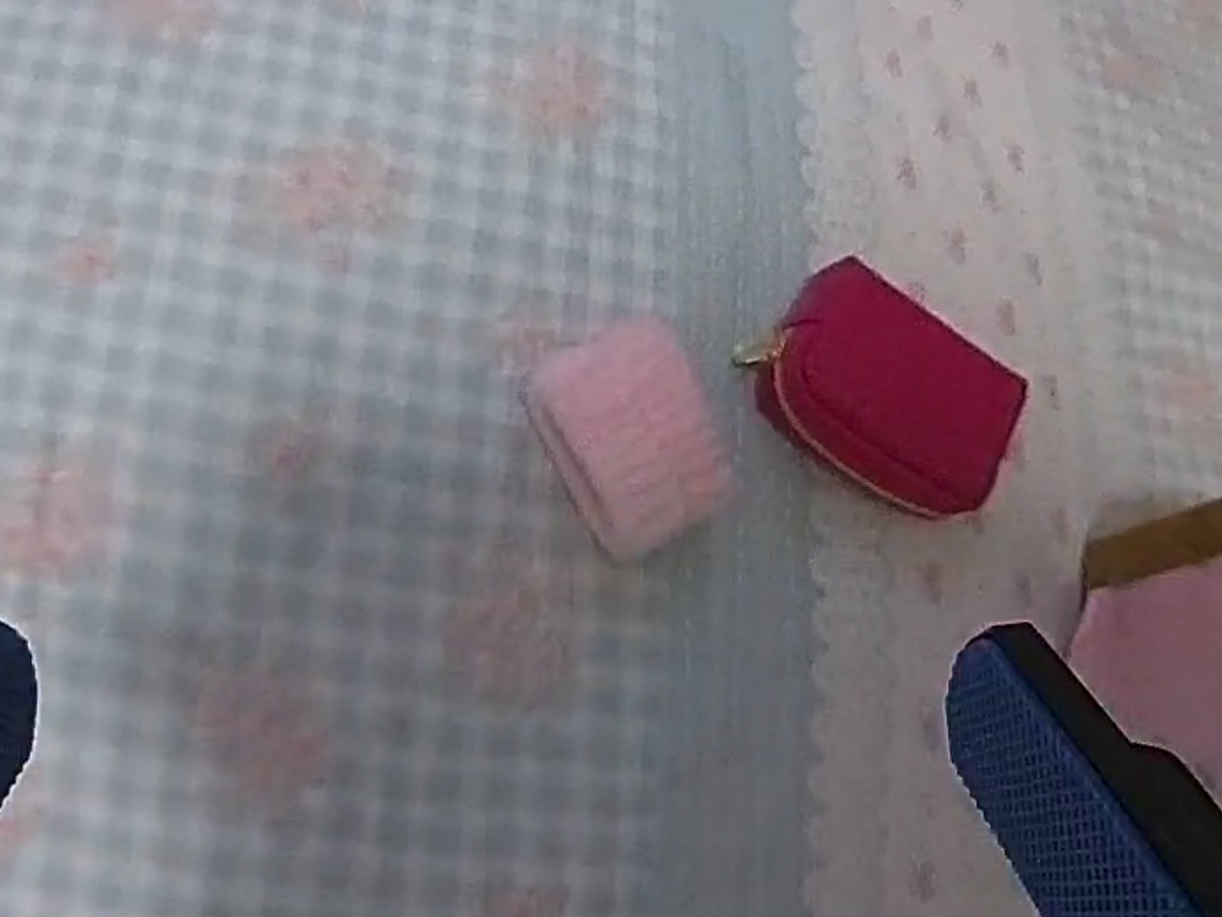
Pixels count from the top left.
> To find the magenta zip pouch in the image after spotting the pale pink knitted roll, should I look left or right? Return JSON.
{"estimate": "right"}
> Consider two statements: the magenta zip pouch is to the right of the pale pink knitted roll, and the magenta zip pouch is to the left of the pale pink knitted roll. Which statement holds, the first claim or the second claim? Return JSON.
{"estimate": "the first claim"}
